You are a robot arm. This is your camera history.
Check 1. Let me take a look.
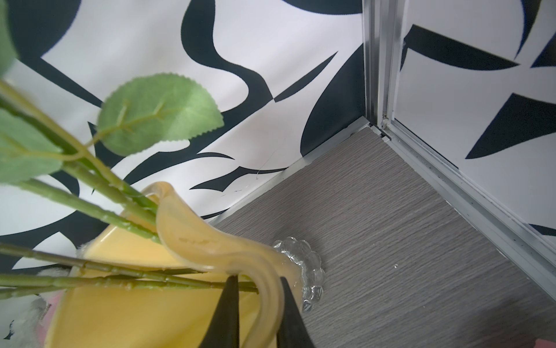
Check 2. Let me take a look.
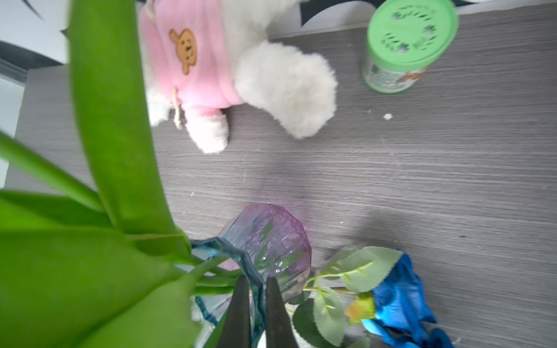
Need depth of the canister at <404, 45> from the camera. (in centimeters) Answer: 17.2 centimeters
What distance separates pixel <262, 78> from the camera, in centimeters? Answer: 18.6 centimeters
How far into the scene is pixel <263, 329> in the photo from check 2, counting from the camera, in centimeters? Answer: 8.1 centimeters
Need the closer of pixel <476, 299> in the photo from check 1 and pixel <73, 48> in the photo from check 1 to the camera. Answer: Pixel <73, 48> in the photo from check 1
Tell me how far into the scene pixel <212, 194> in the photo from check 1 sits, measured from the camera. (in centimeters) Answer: 36.1 centimeters
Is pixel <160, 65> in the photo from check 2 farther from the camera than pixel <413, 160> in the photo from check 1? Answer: No
